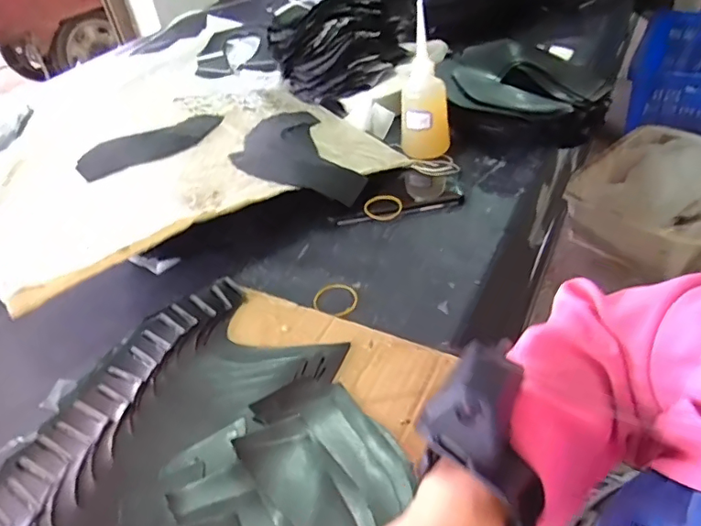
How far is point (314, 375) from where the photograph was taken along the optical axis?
444 mm

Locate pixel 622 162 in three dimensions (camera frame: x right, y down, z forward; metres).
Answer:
(0.826, -0.304, 1.591)

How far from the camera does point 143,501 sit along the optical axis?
0.369 meters

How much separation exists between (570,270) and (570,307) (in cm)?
126.6

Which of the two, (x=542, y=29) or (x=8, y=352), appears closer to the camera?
(x=8, y=352)

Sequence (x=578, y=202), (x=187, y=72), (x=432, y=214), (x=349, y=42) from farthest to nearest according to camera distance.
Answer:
(x=578, y=202) > (x=187, y=72) > (x=349, y=42) > (x=432, y=214)

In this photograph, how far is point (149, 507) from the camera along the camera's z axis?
365mm

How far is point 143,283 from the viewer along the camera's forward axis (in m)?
0.572

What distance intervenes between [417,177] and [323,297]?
0.911ft

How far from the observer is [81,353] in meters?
0.504

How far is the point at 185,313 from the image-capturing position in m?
0.521

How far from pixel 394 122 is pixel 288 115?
0.509 feet

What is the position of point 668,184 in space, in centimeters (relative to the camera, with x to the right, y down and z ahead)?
(95.8, -23.6, 158.1)

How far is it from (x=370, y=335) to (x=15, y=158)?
54.9 centimetres

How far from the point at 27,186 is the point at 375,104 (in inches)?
18.17

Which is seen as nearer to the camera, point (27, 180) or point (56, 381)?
point (56, 381)

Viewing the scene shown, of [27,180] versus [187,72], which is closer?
[27,180]

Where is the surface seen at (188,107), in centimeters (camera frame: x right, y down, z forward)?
(-23.2, -22.2, 75.2)

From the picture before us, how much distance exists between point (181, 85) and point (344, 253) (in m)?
0.641

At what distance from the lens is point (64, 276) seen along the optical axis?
1.568ft

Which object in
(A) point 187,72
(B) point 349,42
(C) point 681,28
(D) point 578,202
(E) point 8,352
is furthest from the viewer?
(C) point 681,28

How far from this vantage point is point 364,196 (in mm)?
627

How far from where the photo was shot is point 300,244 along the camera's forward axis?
0.590 metres
